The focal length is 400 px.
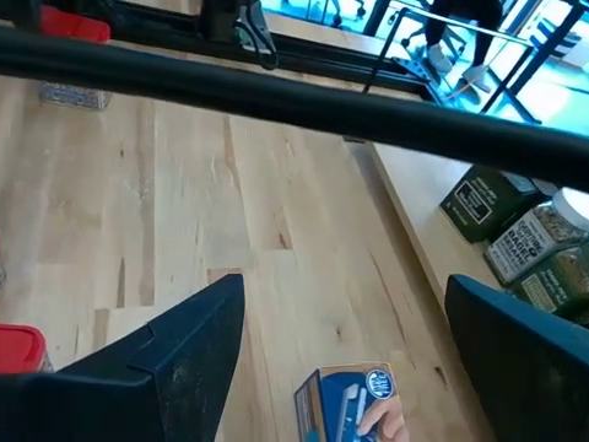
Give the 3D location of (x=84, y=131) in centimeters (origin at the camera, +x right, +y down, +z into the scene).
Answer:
(-21.9, -9.3, 42.0)

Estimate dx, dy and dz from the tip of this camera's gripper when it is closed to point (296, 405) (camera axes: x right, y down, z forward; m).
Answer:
(-0.013, 0.121, 0.191)

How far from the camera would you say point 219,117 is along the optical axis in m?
0.501

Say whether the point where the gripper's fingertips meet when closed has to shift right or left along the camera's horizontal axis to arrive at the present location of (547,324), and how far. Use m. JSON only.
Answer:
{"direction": "right", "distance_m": 0.032}

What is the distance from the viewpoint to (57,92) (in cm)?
43.2

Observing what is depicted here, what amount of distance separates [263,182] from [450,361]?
26.8 centimetres

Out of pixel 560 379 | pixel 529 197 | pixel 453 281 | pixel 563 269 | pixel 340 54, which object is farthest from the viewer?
pixel 340 54

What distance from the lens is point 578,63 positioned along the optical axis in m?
3.813

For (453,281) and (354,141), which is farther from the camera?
(354,141)

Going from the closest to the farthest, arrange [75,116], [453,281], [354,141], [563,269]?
[453,281] → [563,269] → [75,116] → [354,141]

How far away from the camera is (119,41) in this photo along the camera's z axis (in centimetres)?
54.1

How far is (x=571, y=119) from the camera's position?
308.8 centimetres

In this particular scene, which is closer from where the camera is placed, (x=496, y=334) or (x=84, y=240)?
(x=496, y=334)

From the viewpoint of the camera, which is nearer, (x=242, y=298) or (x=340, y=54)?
(x=242, y=298)

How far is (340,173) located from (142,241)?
0.254 meters

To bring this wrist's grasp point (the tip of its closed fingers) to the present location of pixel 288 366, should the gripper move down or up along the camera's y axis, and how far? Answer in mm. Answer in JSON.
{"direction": "down", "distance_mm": 99}

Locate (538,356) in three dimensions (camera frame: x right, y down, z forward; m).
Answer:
(0.043, 0.024, 0.068)

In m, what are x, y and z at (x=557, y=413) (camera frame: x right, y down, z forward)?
(0.044, 0.032, 0.063)

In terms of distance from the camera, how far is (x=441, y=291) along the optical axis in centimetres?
36.4

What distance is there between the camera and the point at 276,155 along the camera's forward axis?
19.21 inches

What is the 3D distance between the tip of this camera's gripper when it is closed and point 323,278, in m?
0.284

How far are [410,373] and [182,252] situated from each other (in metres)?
0.232

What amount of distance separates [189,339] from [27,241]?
0.324 meters

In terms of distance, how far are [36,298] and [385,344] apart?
289 millimetres

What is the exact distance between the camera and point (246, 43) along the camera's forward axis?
0.594 metres

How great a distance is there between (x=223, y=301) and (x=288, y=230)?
0.330 metres

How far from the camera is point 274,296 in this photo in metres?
0.360
